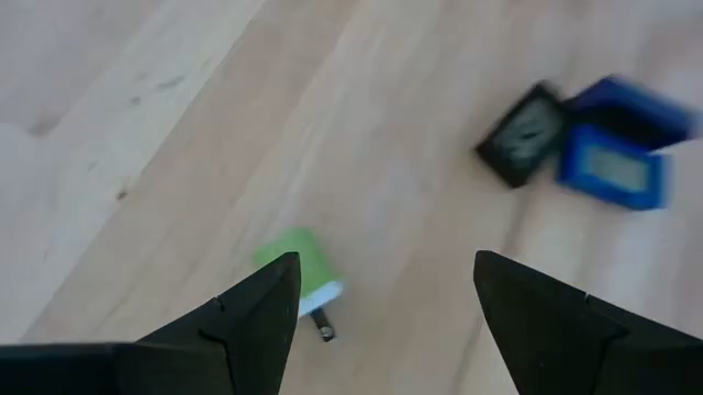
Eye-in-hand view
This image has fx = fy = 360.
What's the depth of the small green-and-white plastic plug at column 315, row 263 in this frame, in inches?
~5.9 inches
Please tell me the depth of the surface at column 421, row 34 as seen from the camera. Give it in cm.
~22.0 centimeters
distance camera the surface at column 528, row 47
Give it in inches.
~9.2 inches
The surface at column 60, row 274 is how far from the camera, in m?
~0.156 meters
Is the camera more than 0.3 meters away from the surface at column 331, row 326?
no
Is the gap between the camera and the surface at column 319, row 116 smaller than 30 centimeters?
yes
